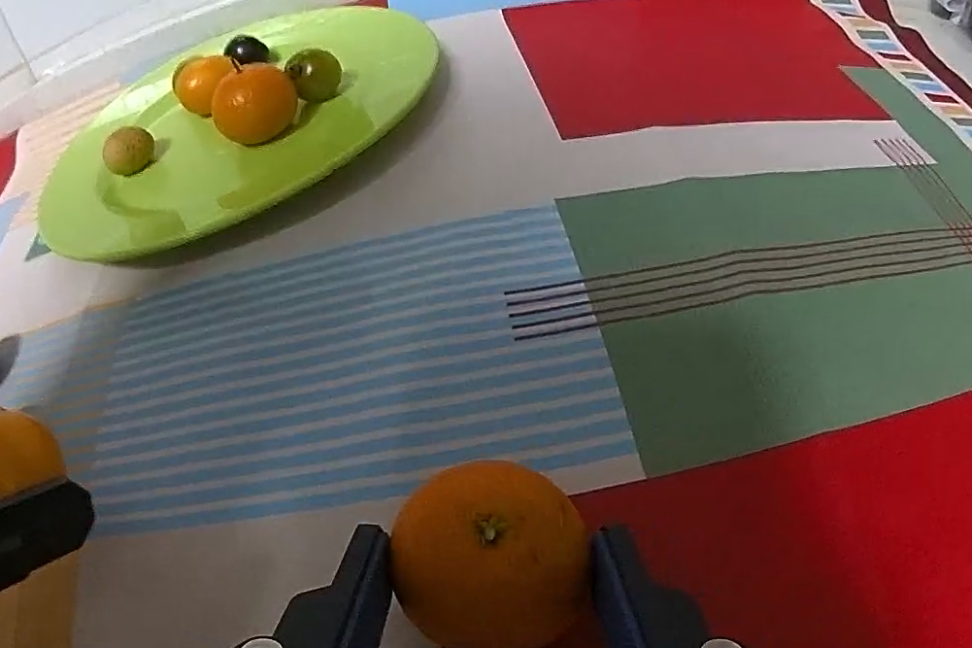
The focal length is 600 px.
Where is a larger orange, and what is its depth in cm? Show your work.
Position in the image: (488, 545)
Endpoints: (391, 559), (588, 559)
Apparent size = 588 - 391 = 197 px
Physical size: about 3.8 cm
Depth = focal length * physical size / apparent size = 600 * 3.8 / 197 = 11.6 cm
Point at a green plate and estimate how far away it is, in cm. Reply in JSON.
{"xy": [202, 186], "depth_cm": 23.7}
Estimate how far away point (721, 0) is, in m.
0.297
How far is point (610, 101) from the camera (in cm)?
24.3
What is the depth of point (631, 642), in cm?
8.3
